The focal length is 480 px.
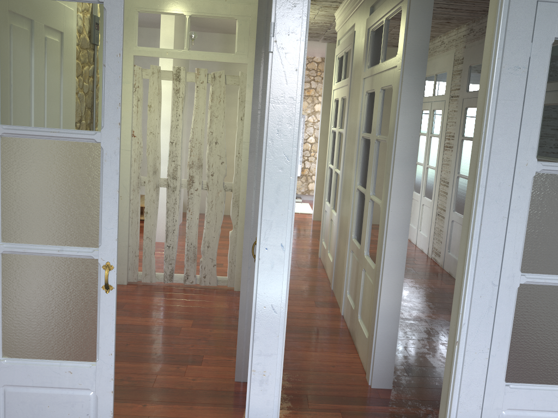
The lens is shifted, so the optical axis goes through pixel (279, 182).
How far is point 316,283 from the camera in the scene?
5.12 meters

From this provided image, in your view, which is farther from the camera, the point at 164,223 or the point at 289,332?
the point at 164,223

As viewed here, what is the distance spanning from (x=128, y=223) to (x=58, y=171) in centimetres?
298

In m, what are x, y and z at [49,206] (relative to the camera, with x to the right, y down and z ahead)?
(-0.84, 0.09, 1.76)

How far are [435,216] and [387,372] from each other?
3.57 m

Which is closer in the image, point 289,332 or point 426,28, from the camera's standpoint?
point 426,28

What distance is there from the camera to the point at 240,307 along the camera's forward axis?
306 cm

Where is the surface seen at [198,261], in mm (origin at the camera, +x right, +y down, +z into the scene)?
(-935, 919, 5575)

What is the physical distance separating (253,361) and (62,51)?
1.32m

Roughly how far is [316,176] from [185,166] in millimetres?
2228

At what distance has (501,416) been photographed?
6.33ft

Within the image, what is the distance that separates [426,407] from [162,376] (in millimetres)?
1683

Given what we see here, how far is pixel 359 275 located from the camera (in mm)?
3727

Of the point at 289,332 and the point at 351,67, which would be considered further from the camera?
the point at 351,67

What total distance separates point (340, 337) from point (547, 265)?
7.52ft

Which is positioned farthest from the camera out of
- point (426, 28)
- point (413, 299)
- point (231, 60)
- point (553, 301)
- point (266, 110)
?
point (413, 299)

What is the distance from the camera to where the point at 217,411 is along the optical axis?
2800mm

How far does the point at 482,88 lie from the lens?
1.82 metres

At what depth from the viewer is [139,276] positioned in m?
4.75

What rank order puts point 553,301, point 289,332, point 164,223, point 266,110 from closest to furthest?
point 266,110 → point 553,301 → point 289,332 → point 164,223

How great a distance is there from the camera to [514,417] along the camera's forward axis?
193 centimetres

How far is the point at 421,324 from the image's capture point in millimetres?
4235

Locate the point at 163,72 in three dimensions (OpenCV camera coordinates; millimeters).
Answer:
(-1073, -1020, 4492)
